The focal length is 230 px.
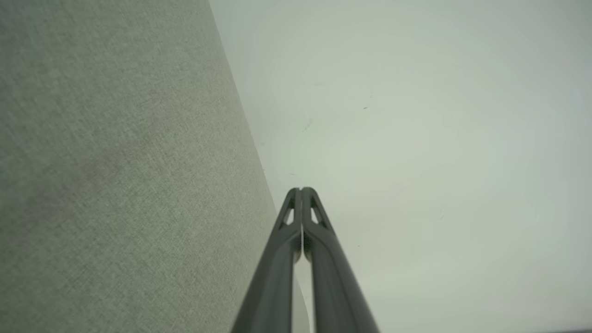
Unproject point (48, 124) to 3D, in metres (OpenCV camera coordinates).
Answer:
(-0.116, -0.018, 0.102)

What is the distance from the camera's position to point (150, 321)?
13.8 centimetres

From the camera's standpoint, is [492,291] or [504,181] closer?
[504,181]

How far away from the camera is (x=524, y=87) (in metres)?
0.49

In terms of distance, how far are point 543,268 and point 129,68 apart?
1.15 metres

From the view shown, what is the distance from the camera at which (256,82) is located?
57.7 cm

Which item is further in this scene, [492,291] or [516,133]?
[492,291]

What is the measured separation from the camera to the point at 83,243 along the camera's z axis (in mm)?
111

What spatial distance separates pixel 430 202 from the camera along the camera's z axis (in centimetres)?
66.4

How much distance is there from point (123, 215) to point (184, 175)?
5.9 cm

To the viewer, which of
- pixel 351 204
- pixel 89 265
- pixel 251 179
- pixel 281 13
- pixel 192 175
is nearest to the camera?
pixel 89 265

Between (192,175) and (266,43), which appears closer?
(192,175)

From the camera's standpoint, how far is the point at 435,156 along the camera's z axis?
59.9 centimetres

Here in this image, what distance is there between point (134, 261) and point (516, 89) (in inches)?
29.41

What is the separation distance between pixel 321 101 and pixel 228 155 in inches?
14.86

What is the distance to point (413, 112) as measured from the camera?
557 mm

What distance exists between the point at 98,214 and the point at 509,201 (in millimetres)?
886

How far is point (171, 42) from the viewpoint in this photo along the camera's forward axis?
0.647 feet

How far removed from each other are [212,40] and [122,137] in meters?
0.20

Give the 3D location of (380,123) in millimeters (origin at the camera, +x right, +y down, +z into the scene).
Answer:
(222, -96, 582)

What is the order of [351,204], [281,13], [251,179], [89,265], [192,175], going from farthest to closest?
[351,204] → [281,13] → [251,179] → [192,175] → [89,265]

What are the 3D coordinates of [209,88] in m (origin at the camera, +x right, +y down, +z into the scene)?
(-0.093, -0.080, 0.248)

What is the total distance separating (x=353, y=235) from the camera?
768mm
